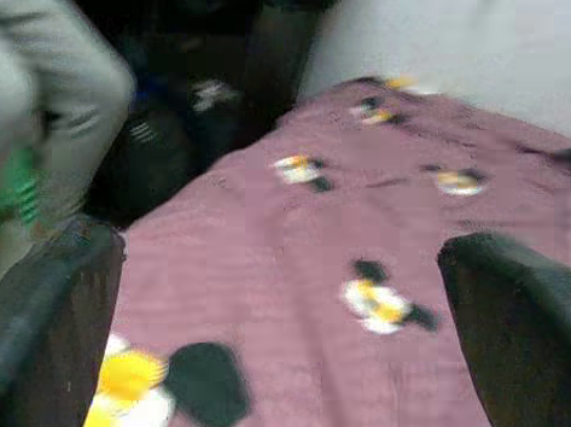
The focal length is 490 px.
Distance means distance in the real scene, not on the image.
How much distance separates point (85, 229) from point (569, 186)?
124.1 cm

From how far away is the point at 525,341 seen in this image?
7.7 cm

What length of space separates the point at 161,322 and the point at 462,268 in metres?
0.487

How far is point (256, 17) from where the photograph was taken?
1075 mm

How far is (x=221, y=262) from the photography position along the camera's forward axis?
25.72 inches

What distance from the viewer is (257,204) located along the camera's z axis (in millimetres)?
808

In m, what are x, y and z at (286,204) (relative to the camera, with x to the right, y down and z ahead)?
(0.001, -0.015, 0.829)

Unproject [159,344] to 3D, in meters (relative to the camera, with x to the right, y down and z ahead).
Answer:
(-0.133, 0.139, 0.512)

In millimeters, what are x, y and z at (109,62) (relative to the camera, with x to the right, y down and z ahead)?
(-356, -306, 974)

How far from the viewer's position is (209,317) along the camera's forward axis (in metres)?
0.565

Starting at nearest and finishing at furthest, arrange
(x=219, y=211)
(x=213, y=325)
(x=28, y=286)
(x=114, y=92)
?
1. (x=28, y=286)
2. (x=213, y=325)
3. (x=219, y=211)
4. (x=114, y=92)

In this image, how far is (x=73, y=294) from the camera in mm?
70

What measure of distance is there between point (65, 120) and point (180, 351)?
2.203 feet

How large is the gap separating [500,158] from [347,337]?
75.8 centimetres

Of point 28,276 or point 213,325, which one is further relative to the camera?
point 213,325

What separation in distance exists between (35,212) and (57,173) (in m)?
0.166

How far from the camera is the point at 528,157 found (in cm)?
119.0

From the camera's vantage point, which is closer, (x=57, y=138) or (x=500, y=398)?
(x=500, y=398)

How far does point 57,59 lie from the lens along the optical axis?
92.6 centimetres

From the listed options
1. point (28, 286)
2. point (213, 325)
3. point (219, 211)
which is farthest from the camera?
point (219, 211)

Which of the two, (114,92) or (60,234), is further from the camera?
(114,92)

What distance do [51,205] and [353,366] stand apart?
84.1cm

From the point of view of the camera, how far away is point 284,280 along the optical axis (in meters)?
0.655
